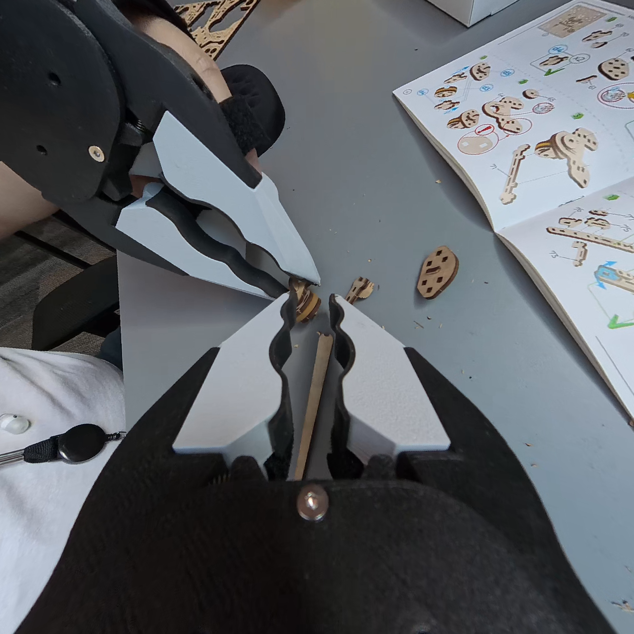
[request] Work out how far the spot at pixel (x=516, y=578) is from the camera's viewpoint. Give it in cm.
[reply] The spot at pixel (x=516, y=578) lies at roughly 4.1 cm from the camera.
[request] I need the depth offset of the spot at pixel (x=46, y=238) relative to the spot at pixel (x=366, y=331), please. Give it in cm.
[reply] Along the optical axis, the spot at pixel (x=46, y=238) lies beyond the spot at pixel (x=366, y=331) by 149.4 cm.
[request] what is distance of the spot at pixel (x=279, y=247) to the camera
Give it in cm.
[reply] Looking through the camera, the spot at pixel (x=279, y=247) is about 13.7 cm away.
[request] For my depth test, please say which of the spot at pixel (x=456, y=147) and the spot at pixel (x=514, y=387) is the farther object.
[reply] From the camera's viewpoint, the farther of the spot at pixel (x=456, y=147) and the spot at pixel (x=514, y=387) is the spot at pixel (x=456, y=147).
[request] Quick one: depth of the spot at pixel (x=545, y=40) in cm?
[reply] The camera sees the spot at pixel (x=545, y=40) at a depth of 18.6 cm.
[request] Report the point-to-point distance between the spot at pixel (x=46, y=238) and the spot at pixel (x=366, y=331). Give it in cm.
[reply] The spot at pixel (x=46, y=238) and the spot at pixel (x=366, y=331) are 227.2 cm apart.
